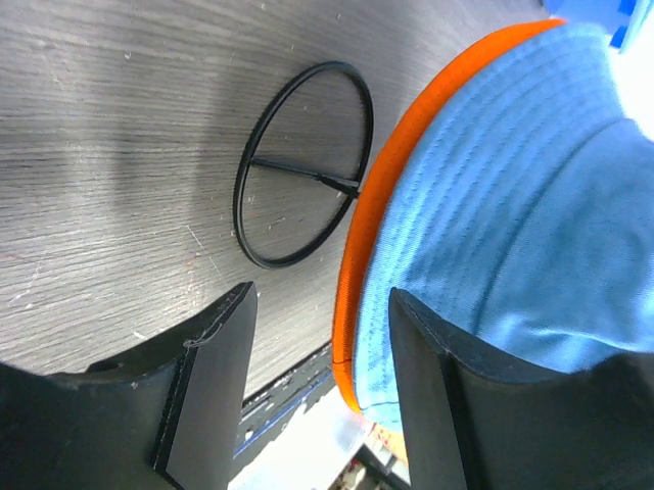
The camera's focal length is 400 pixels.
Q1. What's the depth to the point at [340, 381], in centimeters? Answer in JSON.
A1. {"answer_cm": 19.3}

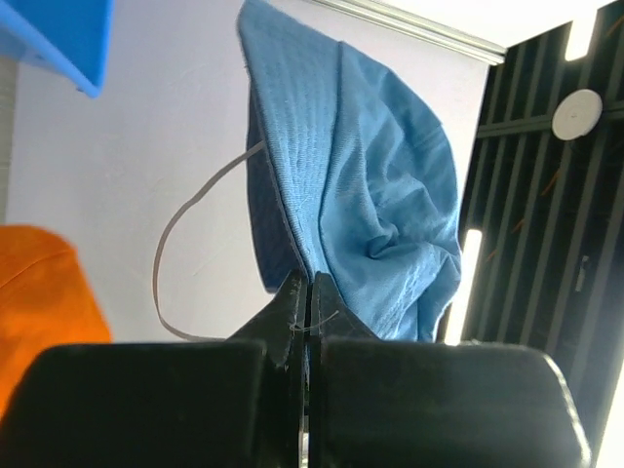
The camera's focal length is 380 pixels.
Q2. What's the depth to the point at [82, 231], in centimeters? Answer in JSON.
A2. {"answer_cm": 68.8}

